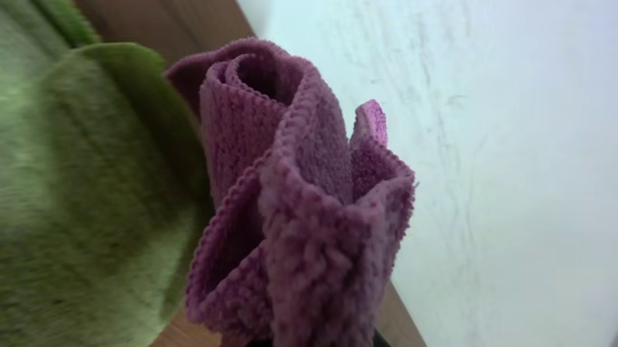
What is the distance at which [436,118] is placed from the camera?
0.359 m

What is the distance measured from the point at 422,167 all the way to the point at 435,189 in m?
0.050

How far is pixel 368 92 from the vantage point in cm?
35.7

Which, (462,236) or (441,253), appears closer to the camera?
(462,236)

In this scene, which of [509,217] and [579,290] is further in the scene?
[579,290]

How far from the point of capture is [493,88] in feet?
1.036

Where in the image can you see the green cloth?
[87,193]

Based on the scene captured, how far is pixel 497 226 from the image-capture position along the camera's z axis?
467mm

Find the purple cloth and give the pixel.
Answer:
[300, 201]

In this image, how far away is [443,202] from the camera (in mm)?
466

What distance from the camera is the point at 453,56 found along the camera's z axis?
30.2 cm

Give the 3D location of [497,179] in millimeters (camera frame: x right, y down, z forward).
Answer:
(240, 6, 402)

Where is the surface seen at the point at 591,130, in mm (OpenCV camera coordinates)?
(290, -46, 322)

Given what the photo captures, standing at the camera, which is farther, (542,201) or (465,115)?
(542,201)

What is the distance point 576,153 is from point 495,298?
15.52 inches

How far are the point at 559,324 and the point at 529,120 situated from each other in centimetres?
53.4

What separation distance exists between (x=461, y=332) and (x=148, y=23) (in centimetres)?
91.5

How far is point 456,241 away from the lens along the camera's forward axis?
52.3cm

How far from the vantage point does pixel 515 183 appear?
39.9 cm
